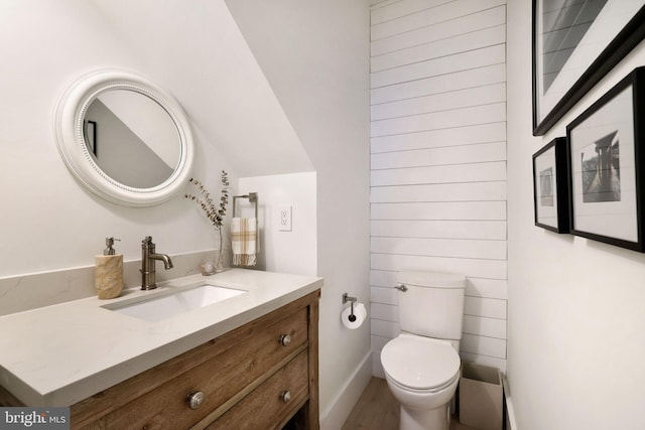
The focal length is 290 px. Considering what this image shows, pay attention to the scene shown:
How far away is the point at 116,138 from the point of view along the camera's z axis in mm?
1142

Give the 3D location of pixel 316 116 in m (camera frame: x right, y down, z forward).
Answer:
(-0.03, -0.51, 1.49)

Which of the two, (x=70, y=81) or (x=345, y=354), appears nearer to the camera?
(x=70, y=81)

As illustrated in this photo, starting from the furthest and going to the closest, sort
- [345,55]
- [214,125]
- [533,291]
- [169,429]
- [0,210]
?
[345,55] → [214,125] → [533,291] → [0,210] → [169,429]

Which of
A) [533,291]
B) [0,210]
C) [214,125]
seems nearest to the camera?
[0,210]

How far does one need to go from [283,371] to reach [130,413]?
0.55 metres

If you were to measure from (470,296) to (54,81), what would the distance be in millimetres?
2338

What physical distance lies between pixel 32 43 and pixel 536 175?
5.58 ft

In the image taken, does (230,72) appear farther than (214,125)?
No

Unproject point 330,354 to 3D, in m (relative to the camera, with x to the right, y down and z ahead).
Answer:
(0.04, 0.79, 1.62)

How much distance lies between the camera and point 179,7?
1006 mm

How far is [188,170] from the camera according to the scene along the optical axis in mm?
1347

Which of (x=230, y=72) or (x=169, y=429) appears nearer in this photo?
(x=169, y=429)

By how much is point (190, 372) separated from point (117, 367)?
0.21 metres

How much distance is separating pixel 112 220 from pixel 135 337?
625 millimetres

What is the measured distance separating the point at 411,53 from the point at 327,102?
3.27 feet

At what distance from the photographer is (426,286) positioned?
1.81m

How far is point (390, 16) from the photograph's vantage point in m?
2.17

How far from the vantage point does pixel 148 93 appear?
1226 millimetres

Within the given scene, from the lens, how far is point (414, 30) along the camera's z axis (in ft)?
6.87

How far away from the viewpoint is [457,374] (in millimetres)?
1379

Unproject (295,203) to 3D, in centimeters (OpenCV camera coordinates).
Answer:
(-14, -6, 150)

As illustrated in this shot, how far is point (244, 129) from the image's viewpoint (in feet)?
4.56
